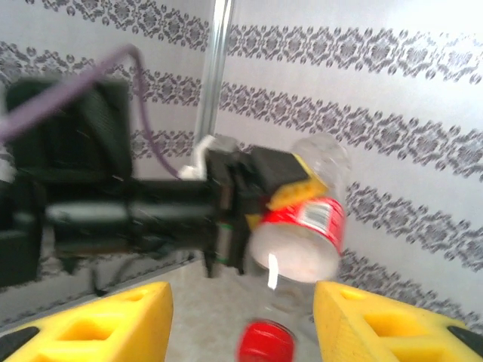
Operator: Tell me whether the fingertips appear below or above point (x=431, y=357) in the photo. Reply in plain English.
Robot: In the photo, the fingertips are above point (x=431, y=357).
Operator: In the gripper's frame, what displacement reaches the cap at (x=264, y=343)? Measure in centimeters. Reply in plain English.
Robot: Using the gripper's own axes, the move from the fingertips to the cap at (x=264, y=343) is 1.1 centimeters to the right, 6.7 centimeters down and 3.2 centimeters forward.
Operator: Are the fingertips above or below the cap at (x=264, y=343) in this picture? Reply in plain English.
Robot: In the picture, the fingertips are above the cap at (x=264, y=343).
